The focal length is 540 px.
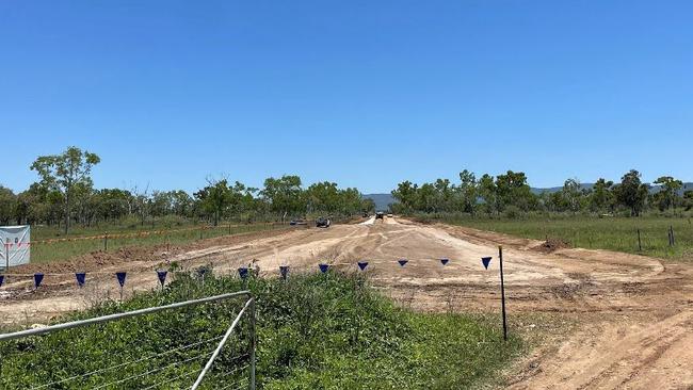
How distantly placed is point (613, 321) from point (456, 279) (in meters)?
7.61

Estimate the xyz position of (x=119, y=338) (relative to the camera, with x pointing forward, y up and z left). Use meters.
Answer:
(8.38, -2.24, 3.55)

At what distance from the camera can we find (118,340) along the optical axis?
8.32 meters

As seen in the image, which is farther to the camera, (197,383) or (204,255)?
(204,255)

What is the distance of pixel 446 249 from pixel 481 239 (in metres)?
11.5

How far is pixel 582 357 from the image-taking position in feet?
30.8

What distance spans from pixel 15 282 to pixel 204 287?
13860 millimetres

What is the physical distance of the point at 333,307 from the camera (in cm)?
992

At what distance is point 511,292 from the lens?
17203 mm

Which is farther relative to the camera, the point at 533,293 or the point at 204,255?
the point at 204,255

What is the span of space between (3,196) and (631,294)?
8516 centimetres

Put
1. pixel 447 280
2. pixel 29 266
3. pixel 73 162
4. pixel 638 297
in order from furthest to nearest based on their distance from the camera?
pixel 73 162
pixel 29 266
pixel 447 280
pixel 638 297

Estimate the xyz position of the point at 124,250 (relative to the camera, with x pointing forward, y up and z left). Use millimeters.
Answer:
(28953, -3026, 12016)

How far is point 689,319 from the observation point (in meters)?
12.3

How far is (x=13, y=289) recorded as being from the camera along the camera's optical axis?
18.6 m

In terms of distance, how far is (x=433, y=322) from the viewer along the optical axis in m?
11.4

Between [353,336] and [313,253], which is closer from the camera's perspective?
[353,336]

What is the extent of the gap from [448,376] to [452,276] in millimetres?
13046

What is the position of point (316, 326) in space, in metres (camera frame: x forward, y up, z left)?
(9.08, -2.23, 0.51)

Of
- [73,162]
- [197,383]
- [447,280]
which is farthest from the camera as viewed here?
[73,162]

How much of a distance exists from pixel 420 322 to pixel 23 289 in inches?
582

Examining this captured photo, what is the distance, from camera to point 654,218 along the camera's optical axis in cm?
7506

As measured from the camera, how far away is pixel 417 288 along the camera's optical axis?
18.4 m
